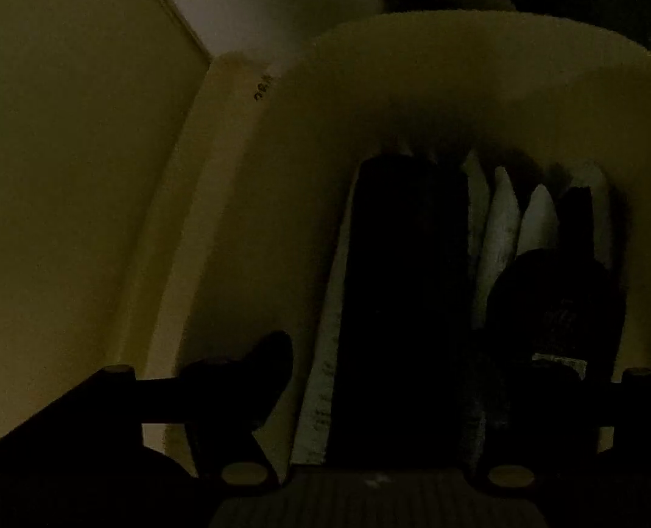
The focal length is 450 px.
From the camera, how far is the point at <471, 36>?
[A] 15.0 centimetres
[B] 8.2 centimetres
[A] 15.0 centimetres

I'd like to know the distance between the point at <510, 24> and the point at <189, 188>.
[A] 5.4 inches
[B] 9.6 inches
[A] 5.4 inches

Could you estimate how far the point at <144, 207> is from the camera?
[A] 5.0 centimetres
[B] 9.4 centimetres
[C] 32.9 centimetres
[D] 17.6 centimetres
[D] 17.6 centimetres

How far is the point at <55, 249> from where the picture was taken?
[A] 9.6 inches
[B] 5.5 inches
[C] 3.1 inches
[B] 5.5 inches

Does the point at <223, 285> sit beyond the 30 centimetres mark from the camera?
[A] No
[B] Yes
[A] No

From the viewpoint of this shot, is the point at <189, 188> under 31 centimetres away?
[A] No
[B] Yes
[B] Yes

